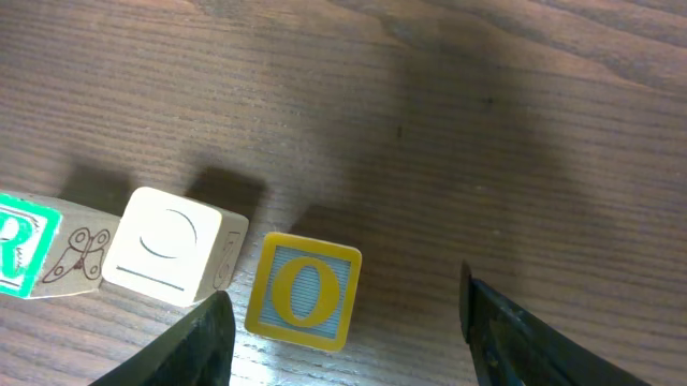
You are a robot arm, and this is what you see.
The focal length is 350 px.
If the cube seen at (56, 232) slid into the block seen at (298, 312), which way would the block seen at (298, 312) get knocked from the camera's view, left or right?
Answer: right
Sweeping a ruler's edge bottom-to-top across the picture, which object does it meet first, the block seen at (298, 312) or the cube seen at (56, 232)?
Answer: the block
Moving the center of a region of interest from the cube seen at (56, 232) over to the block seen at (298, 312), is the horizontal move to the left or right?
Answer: right
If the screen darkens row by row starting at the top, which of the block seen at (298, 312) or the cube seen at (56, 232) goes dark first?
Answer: the cube
